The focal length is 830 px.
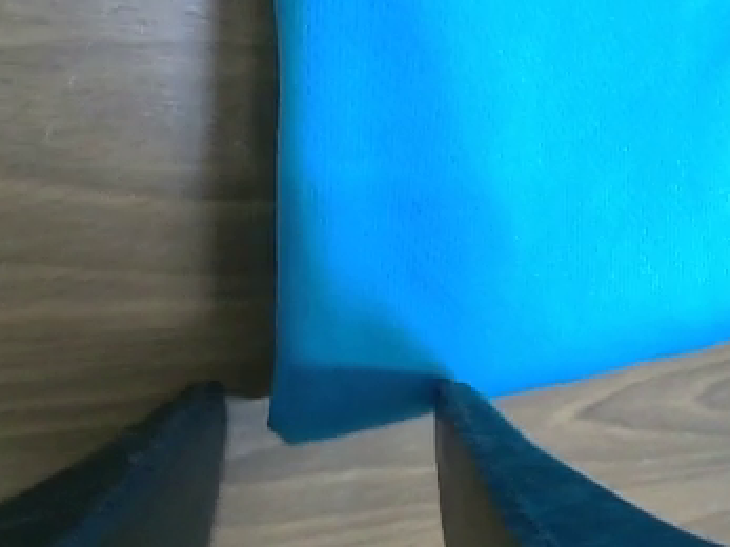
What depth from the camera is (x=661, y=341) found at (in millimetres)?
184

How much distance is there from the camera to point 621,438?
219mm

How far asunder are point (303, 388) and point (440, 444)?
0.086 ft

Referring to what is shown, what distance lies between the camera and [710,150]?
17.8cm

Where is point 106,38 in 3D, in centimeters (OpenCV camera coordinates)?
(-3.8, -3.5, 12.2)

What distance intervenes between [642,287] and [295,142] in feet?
0.28

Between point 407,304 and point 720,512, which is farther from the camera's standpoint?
point 720,512

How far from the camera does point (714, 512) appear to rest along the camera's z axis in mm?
257

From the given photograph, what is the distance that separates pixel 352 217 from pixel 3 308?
57 millimetres

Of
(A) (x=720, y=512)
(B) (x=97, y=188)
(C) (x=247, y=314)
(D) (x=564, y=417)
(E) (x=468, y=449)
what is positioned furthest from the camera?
(A) (x=720, y=512)

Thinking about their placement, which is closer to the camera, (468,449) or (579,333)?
(468,449)

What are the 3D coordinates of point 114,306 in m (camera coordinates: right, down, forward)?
(-0.042, 0.006, 0.137)

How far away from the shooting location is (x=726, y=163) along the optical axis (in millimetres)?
182

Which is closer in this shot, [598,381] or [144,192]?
[144,192]

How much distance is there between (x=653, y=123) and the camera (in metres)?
0.17

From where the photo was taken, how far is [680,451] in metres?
0.23

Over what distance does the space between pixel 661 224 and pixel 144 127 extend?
0.353 feet

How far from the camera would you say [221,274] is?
145mm

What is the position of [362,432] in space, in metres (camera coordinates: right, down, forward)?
(-0.001, 0.034, 0.174)

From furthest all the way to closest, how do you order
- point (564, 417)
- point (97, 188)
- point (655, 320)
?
point (564, 417) > point (655, 320) > point (97, 188)

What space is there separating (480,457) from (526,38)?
3.11 inches

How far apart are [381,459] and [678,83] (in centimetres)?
10.0

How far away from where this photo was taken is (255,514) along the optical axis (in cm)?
16.6
